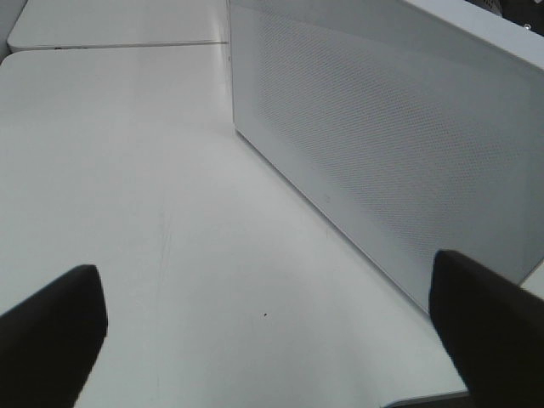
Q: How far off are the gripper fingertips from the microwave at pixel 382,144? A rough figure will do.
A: approximately 24 cm
